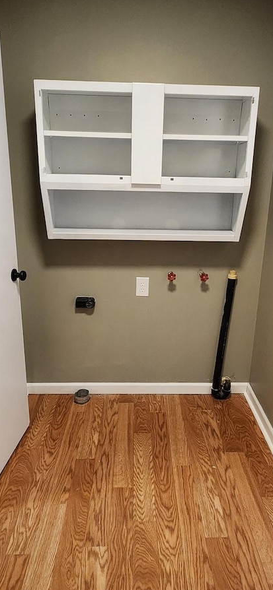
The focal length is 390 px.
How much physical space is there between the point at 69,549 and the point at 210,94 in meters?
2.08

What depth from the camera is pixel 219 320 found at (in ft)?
8.08

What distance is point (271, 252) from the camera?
7.20ft

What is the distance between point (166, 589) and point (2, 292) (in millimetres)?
1368

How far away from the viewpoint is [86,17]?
1.93 meters

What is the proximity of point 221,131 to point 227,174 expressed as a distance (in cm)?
23

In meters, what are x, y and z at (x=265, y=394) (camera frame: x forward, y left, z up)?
(2.29, -0.77, -0.59)

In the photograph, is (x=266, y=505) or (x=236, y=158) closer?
(x=266, y=505)

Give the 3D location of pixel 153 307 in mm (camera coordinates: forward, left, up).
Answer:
(2438, -111, -78)

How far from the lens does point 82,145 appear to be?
206cm

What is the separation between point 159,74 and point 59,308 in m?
1.44

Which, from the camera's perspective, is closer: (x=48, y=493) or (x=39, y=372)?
(x=48, y=493)

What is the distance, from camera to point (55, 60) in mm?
2000

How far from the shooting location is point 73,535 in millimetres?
1648

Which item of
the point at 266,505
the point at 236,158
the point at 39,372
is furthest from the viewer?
the point at 39,372

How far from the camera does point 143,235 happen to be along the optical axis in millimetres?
2128

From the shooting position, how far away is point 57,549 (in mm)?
1589

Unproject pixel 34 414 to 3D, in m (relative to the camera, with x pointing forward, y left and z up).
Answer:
(2.44, 0.62, -0.73)

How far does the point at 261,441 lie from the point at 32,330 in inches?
60.2

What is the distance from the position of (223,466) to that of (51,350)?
4.10 feet

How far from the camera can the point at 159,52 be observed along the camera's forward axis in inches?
77.7

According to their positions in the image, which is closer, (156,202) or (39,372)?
(156,202)

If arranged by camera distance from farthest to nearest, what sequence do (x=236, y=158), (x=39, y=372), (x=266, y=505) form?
(x=39, y=372), (x=236, y=158), (x=266, y=505)
